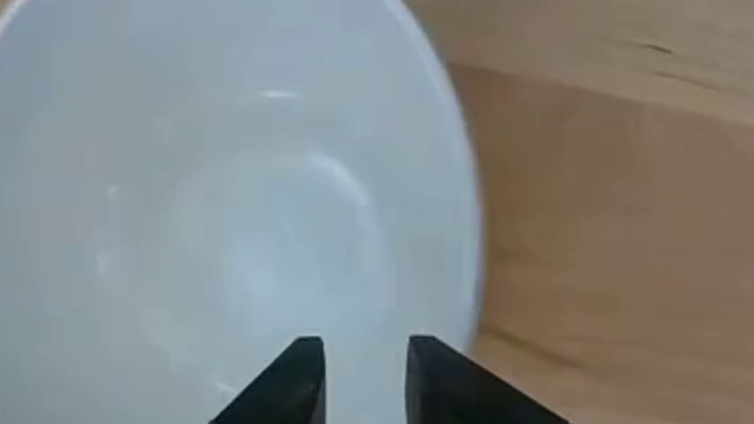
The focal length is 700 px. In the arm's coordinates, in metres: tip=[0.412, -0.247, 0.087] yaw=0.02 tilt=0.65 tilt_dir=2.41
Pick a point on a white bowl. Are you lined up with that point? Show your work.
White bowl: pixel (204, 204)
Spot straight below the gripper: (509, 346)
Error right in the image ≈ -0.085 m
Error up in the image ≈ 0.042 m
Image right, in the arm's axes = (cos(yaw), sin(yaw)) = (cos(0.02), sin(0.02)) = (1.000, 0.020)
Image up, in the arm's axes = (-sin(yaw), cos(yaw)) = (-0.020, 1.000)
Move = error right * image right + error up * image up = -0.085 * (1.000, 0.020) + 0.042 * (-0.020, 1.000) = (-0.086, 0.040) m
New position = tip + move = (0.412, -0.247) + (-0.086, 0.040) = (0.326, -0.207) m
Length of the move = sqrt((-0.086)^2 + 0.040^2) = 0.095 m
Lined up (within 0.02 m)? 0.095 >= 0.02, so no
